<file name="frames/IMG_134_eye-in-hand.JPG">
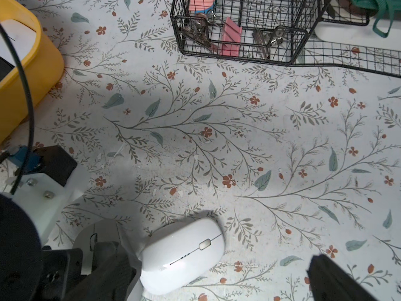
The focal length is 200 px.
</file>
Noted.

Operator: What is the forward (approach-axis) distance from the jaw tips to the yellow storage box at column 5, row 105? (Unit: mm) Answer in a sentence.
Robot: The remaining forward travel before the fingers are even with the yellow storage box at column 5, row 105 is 193 mm.
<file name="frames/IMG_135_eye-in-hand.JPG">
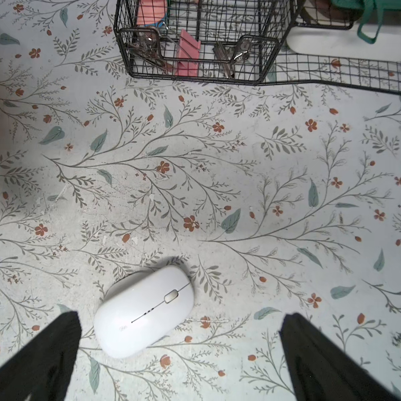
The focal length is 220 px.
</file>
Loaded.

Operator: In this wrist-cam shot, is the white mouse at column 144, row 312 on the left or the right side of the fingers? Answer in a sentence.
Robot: Horizontally, the white mouse at column 144, row 312 is offset from the gripper to the left.
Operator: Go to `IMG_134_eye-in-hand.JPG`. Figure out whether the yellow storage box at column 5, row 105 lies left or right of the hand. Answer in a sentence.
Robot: Measured against the claw, the yellow storage box at column 5, row 105 lies left.
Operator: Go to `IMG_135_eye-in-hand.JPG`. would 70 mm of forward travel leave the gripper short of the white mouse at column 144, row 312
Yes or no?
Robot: Yes.
